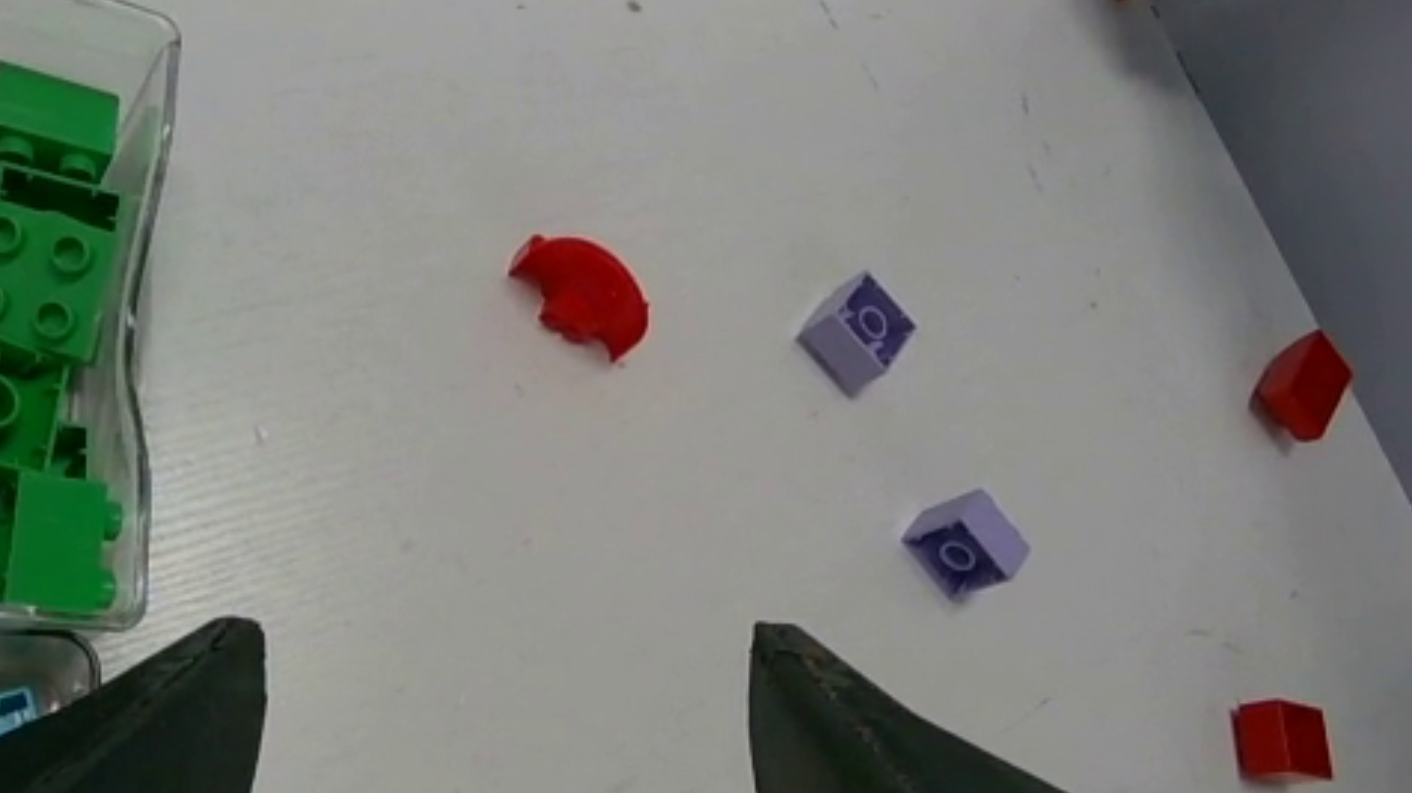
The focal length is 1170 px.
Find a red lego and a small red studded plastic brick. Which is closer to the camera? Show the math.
Red lego: at (1282, 735), depth ≈ 49.7 cm
Small red studded plastic brick: at (1309, 378), depth ≈ 59.1 cm
Compare the depths: 49.7 < 59.1
Answer: red lego
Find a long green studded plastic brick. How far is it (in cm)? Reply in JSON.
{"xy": [13, 268], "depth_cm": 27.6}
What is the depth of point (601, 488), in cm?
39.6
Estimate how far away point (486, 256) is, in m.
0.401
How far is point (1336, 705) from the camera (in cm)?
55.8
